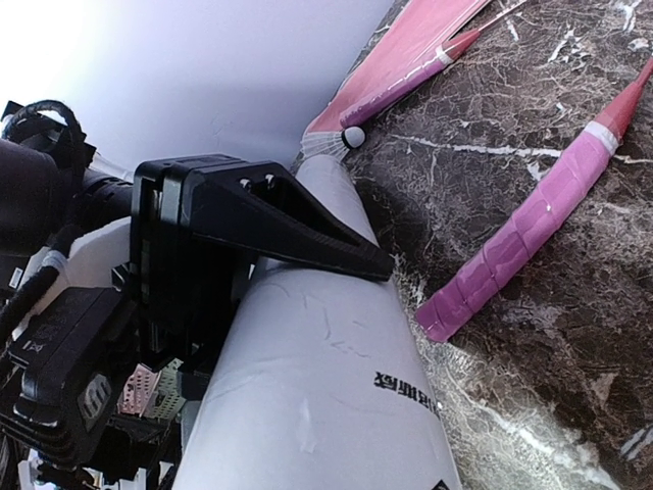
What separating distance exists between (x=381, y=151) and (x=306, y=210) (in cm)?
26.8

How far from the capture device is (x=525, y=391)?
0.16 meters

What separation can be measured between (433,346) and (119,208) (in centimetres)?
21.3

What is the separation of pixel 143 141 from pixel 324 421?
65.2cm

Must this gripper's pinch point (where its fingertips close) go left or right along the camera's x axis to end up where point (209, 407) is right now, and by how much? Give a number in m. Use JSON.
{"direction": "left", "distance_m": 0.026}

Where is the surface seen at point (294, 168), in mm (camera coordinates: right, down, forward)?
(-40, -137, 616)

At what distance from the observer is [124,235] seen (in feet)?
0.42

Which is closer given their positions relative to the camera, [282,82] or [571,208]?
[571,208]

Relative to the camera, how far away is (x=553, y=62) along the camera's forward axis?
0.21 meters

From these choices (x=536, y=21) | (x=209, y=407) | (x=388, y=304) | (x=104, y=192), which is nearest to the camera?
(x=209, y=407)

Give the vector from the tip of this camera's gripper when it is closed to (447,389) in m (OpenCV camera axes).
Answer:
(0.085, 0.042, 0.111)

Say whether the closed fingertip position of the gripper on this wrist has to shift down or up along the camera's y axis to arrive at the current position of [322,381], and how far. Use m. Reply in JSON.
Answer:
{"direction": "up", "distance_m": 0.023}

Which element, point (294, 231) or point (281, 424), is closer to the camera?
point (281, 424)

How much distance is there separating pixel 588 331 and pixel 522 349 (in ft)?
0.14

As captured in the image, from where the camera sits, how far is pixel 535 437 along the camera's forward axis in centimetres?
14.2

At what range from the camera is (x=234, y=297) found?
0.597 ft

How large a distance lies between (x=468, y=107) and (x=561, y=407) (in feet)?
0.83

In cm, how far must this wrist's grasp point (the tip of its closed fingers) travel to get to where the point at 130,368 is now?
6.4

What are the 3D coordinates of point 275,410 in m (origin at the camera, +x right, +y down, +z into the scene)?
(-0.008, 0.033, 0.064)

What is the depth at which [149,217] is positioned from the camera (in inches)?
5.03

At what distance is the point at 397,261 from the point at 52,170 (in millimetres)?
261

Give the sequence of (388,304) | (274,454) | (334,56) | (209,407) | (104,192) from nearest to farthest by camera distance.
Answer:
(274,454)
(209,407)
(388,304)
(104,192)
(334,56)

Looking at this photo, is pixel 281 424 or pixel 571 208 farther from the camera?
pixel 571 208

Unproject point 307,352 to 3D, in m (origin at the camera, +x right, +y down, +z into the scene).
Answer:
(-0.002, 0.026, 0.081)

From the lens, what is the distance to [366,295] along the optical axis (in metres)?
0.12

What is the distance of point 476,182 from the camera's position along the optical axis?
247 millimetres

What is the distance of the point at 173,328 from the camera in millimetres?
141
